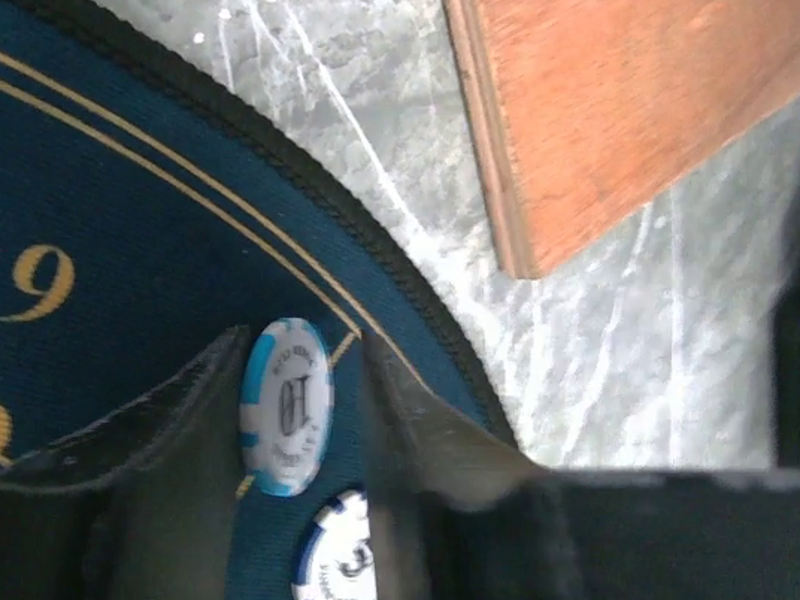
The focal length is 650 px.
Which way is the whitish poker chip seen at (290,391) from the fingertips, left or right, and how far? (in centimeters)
0.3 centimeters left.
